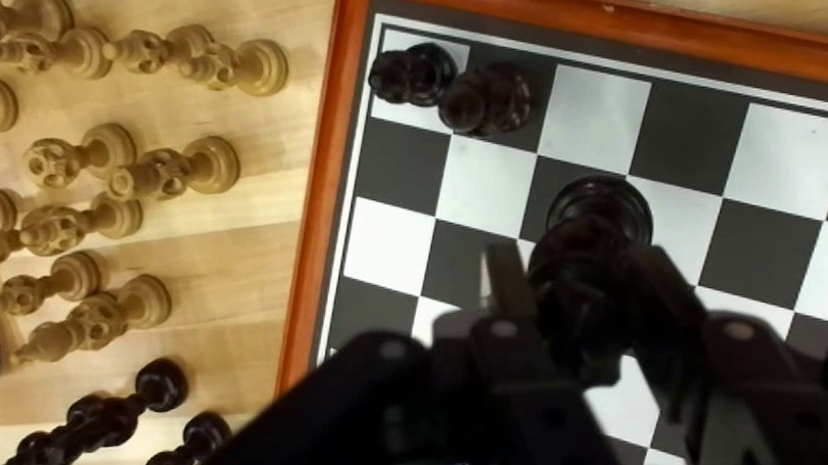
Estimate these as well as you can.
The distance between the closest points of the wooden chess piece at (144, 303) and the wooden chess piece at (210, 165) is 62mm.
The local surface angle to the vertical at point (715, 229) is 90 deg.
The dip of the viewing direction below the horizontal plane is 68 deg.
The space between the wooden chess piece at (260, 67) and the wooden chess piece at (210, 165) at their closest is 31mm.
